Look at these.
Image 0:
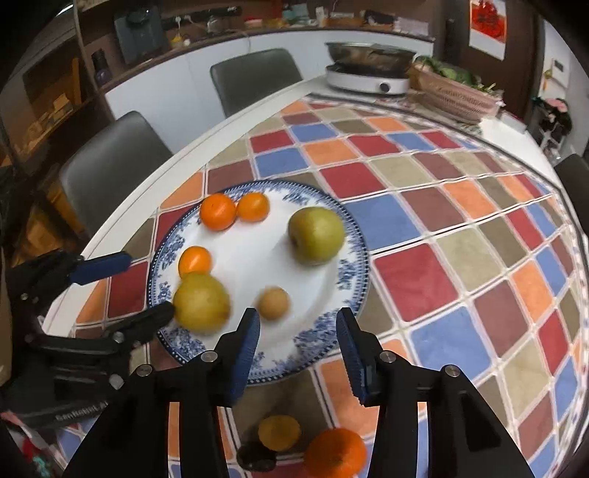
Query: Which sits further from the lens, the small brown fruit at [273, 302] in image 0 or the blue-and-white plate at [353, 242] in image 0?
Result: blue-and-white plate
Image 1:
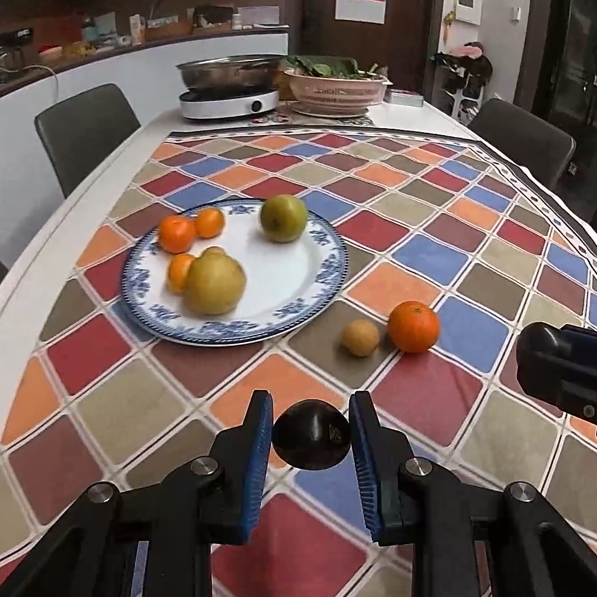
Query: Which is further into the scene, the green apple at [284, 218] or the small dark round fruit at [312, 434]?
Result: green apple
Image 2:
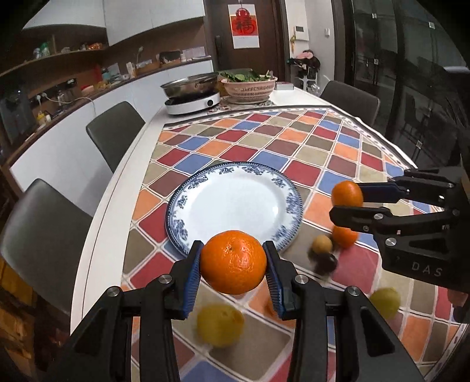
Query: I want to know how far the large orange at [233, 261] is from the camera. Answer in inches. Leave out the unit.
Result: 3.4
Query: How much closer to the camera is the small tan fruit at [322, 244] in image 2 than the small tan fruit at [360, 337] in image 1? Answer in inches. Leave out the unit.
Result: 1.7
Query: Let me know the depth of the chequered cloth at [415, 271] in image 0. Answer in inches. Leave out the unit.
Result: 7.4
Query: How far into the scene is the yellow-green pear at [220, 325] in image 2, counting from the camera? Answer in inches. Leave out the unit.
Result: 5.3
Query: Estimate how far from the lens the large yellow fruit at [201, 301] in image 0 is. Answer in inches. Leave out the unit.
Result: 6.0
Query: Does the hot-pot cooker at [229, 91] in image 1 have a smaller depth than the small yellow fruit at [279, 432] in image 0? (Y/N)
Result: N
